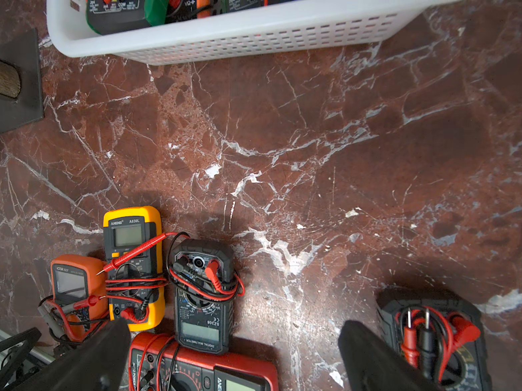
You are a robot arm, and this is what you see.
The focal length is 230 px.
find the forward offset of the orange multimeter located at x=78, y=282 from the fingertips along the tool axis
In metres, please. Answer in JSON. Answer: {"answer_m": 0.164}
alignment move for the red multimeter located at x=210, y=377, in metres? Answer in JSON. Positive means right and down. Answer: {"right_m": -0.026, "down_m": 0.187}
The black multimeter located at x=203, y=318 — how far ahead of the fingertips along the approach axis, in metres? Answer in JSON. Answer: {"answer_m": 0.105}
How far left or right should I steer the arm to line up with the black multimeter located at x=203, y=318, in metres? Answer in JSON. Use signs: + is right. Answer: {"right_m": -0.034}
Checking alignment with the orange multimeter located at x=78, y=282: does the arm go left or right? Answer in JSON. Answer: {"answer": "left"}
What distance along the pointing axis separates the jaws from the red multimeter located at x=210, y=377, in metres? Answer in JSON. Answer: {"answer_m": 0.079}
